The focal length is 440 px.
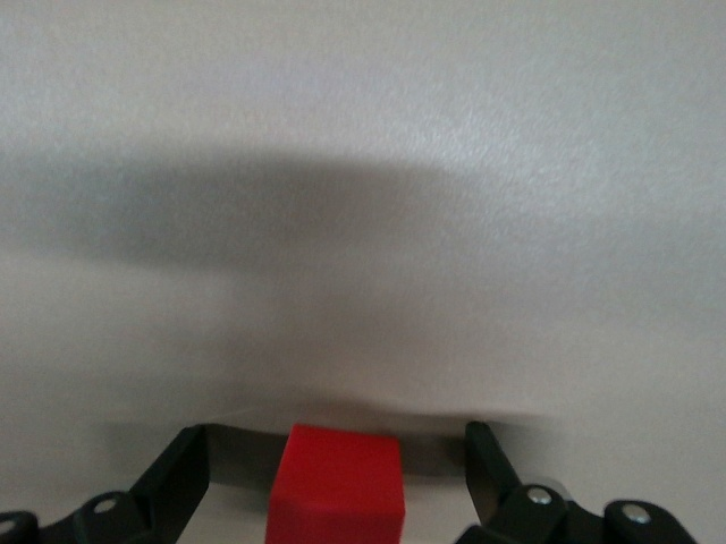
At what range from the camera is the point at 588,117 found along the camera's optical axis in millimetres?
114

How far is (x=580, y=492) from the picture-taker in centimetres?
13.9

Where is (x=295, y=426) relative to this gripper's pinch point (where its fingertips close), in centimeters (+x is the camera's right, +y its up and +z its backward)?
(-1.1, 1.3, 2.9)

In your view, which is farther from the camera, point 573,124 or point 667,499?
point 667,499

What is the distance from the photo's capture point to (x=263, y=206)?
12.1cm

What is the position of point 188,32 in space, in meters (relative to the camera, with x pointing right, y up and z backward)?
(-0.045, 0.062, -0.111)

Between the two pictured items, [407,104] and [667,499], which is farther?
[667,499]

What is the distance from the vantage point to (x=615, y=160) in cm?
11.7

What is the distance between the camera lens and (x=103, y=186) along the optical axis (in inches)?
4.74

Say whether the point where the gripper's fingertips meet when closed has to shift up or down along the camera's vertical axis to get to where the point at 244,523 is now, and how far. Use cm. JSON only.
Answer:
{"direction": "down", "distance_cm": 2.3}

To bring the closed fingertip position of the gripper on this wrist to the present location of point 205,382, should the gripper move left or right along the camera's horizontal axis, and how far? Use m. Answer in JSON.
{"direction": "left", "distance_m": 0.038}

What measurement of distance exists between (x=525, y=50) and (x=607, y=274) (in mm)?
65

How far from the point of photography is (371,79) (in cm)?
11.3

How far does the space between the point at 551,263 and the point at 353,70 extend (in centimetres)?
7.5

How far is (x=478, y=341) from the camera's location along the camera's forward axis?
128 millimetres

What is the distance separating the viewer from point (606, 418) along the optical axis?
0.437ft

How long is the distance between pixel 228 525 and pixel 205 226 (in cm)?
9.9

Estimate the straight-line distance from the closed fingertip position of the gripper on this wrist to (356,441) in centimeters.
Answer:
3.3

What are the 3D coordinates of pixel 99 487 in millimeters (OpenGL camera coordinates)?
(-87, -70, -142)

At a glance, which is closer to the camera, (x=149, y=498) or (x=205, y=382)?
(x=149, y=498)

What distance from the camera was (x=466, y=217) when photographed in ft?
0.395

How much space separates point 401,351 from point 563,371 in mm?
49

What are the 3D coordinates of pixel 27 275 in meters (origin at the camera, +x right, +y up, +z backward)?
(-0.098, -0.001, -0.126)

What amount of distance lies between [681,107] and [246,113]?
11.4 cm

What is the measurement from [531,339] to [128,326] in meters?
0.119
